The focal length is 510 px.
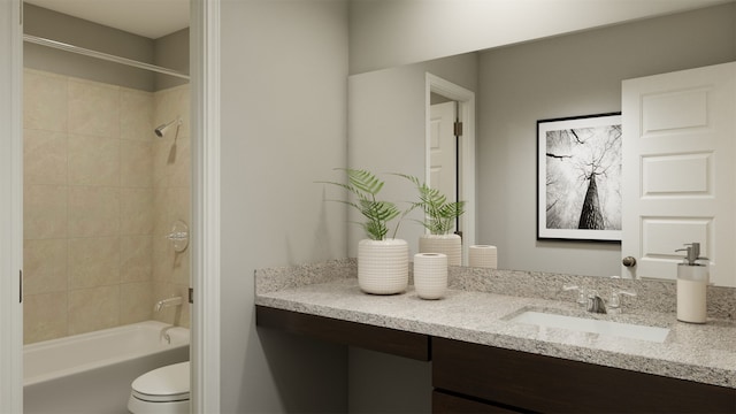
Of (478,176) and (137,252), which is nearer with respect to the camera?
(478,176)

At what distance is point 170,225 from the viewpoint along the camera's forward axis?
135 inches

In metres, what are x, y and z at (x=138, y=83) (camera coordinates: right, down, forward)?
(-1.56, -0.84, 3.48)

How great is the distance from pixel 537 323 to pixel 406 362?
716 mm

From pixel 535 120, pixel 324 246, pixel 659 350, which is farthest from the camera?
pixel 324 246

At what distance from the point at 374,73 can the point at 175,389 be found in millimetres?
1582

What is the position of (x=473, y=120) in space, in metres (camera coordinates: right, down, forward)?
(0.41, -0.34, 2.00)

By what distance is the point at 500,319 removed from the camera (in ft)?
5.16

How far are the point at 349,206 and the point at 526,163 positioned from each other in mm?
839

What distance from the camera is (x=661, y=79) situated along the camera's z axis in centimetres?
162

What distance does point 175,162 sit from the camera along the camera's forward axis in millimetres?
3402

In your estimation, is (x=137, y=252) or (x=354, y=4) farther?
(x=137, y=252)

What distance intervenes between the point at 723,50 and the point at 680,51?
0.11 meters

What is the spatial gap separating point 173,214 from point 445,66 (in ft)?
7.20

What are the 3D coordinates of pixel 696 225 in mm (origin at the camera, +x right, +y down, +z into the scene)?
(1003, 58, 1565)

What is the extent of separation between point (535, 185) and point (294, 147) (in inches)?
37.5

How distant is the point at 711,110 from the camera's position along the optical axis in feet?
5.01

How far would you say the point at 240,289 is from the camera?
190 cm

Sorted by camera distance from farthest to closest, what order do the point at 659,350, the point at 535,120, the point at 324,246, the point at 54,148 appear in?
the point at 54,148 → the point at 324,246 → the point at 535,120 → the point at 659,350

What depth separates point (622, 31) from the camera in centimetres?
170

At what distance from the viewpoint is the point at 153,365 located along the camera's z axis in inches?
115

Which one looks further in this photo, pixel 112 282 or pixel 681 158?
pixel 112 282

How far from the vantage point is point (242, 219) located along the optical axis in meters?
1.89
